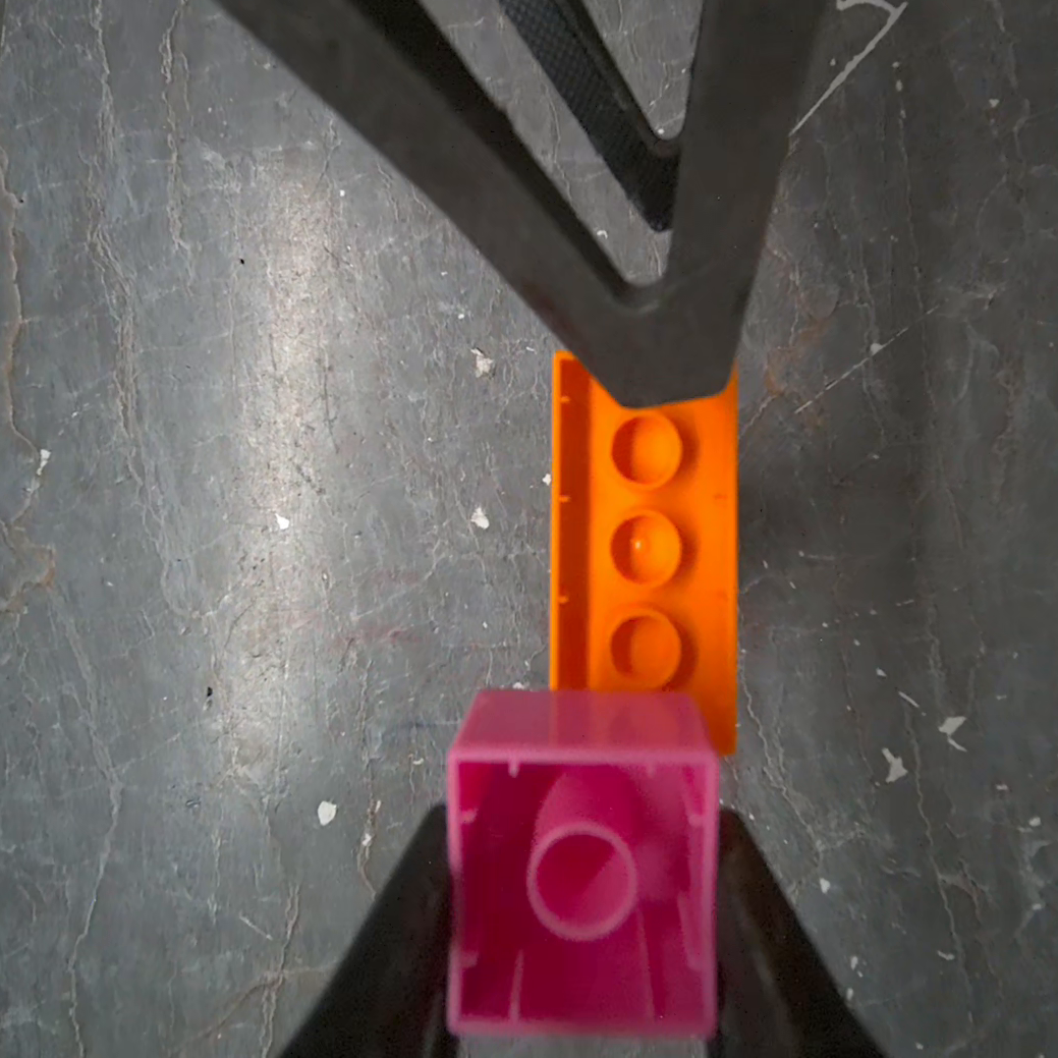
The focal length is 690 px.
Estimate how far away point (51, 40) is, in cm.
25.4
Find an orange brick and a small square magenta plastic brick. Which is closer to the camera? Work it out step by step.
Orange brick: at (646, 465), depth ≈ 11.8 cm
Small square magenta plastic brick: at (578, 775), depth ≈ 8.7 cm
Compare the depths: 8.7 < 11.8
Answer: small square magenta plastic brick
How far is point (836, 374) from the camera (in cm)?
24.6
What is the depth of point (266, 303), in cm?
25.0
